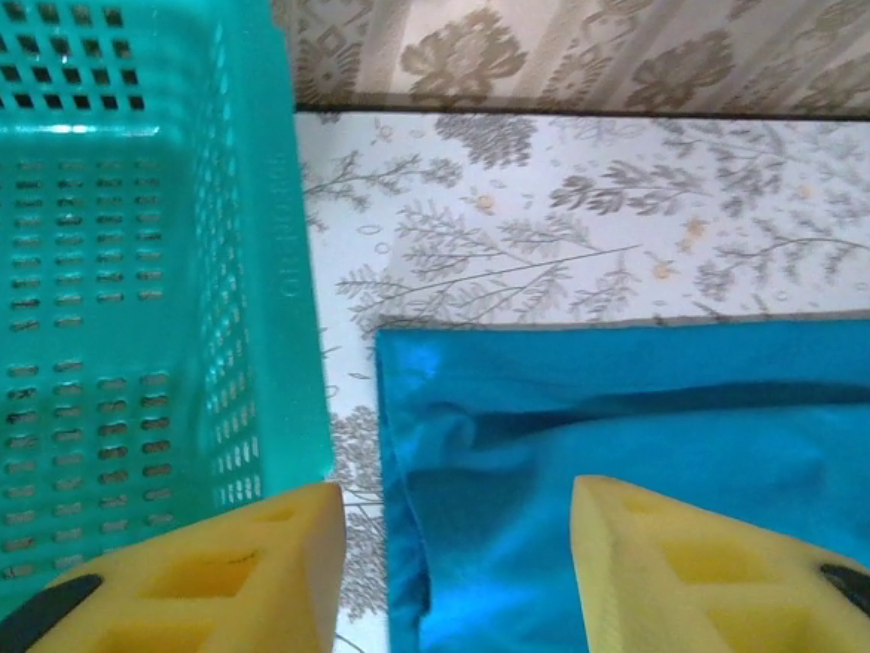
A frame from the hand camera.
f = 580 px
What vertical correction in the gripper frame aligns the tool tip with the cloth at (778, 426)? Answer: down: 116 millimetres
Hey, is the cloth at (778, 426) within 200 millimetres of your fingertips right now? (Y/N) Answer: N
